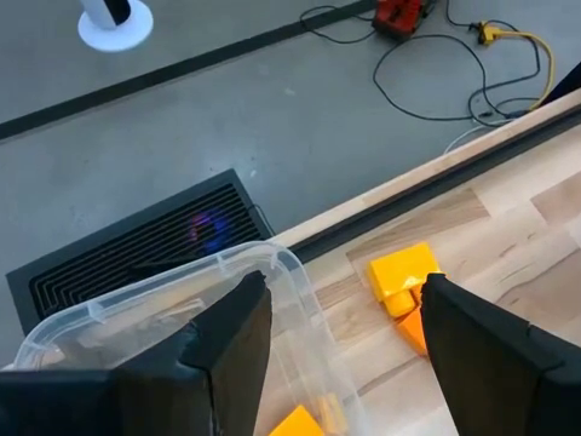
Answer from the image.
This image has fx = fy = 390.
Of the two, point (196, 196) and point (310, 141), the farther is point (310, 141).
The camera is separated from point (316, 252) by 0.4 m.
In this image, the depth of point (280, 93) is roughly 1.5 m.
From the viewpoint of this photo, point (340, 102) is 1.5 m away.
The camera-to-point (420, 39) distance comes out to 1.6 m.
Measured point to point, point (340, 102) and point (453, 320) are 1.5 m apart.
